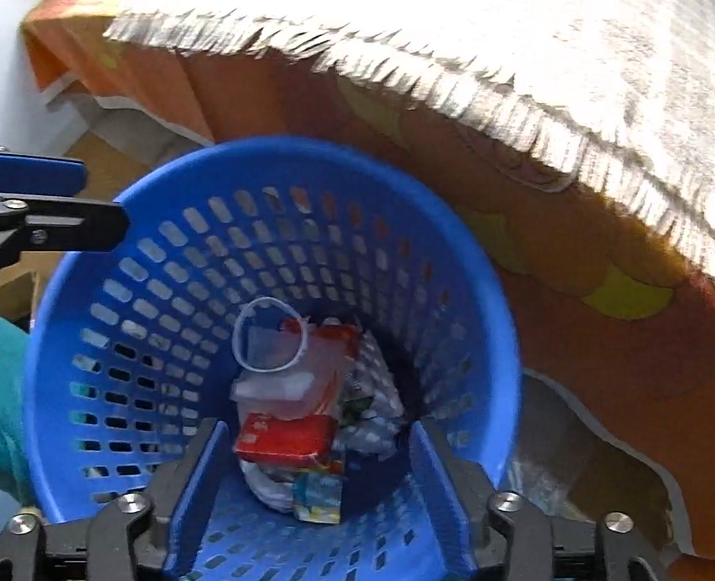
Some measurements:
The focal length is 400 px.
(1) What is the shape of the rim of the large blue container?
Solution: Round, roughly circular
(2) Tell me the distance between the small blue-green packet at (319, 497) and point (203, 285). Round it.
Solution: Around 8 inches.
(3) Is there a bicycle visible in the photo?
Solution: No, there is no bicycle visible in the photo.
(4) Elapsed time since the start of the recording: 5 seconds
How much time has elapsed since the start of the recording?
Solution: The elapsed time is 5 seconds.
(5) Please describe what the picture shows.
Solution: The picture shows a view from above into a blue perforated plastic basket holding discarded wrappers and a clear plastic cup, with black and blue gripper parts at the edges and a patterned orange cloth beside it.
